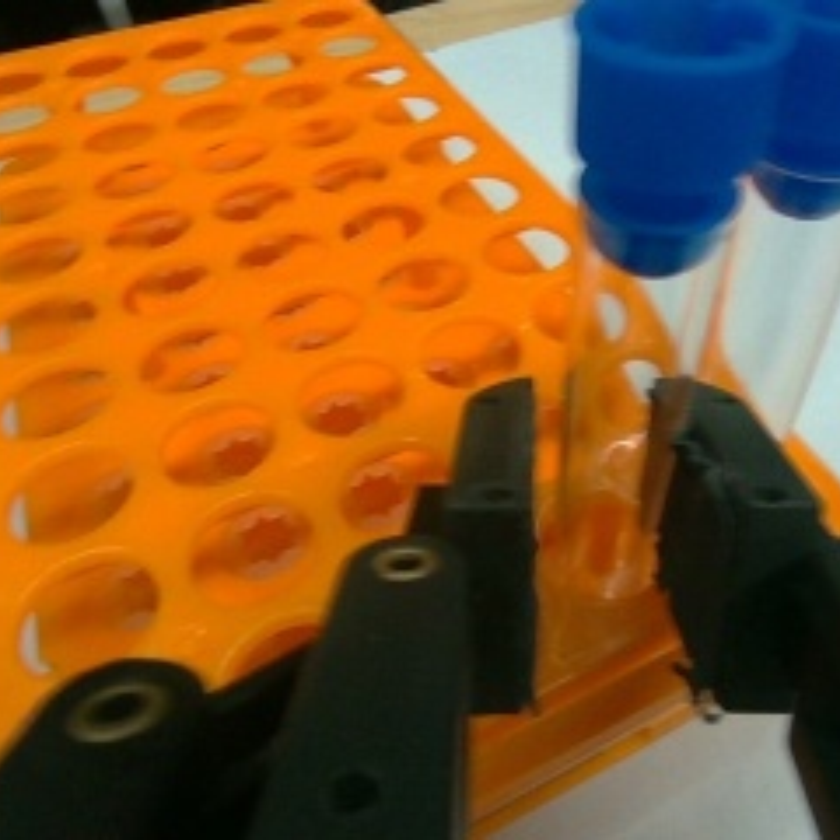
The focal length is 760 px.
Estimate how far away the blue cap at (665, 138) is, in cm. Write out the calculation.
True span ≈ 1.2 cm
Opposite edges: (579, 138), (764, 138)
Span in pixels = 764 - 579 = 185 px
Depth = focal length · true span / span in pixels = 760 · 1.2 / 185 = 4.9 cm
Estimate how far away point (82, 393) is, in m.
0.133
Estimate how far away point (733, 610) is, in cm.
7.2
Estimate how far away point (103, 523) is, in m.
0.115
